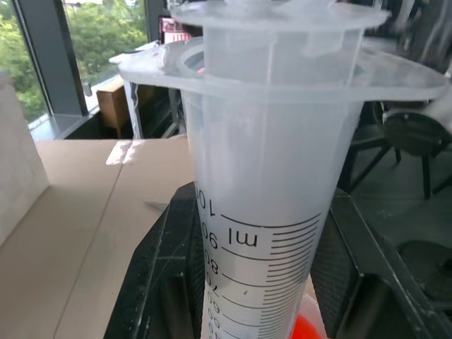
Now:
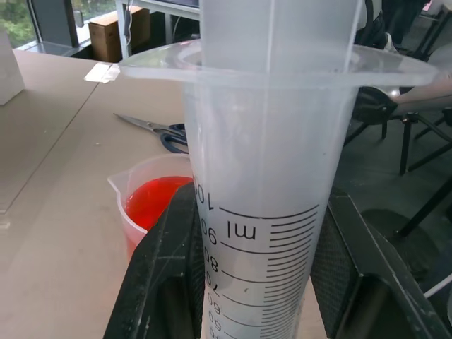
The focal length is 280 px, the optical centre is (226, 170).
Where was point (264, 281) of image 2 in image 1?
moved
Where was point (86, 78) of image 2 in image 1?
[107, 162]
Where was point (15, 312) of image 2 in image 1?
out of view
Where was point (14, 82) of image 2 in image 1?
[38, 182]
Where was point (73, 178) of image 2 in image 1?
hidden
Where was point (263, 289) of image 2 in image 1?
moved
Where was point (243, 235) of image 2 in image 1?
moved
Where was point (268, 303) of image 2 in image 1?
moved
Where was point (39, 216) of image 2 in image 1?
out of view
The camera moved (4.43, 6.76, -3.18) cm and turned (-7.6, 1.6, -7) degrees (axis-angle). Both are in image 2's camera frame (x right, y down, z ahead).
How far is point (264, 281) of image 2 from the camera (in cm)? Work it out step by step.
In image 1: it moved, so can't triangulate
Depth by eye ≈ 7.0 cm
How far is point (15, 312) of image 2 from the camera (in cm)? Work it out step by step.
In image 1: out of view, so can't triangulate
Depth by eye ≈ 21.2 cm
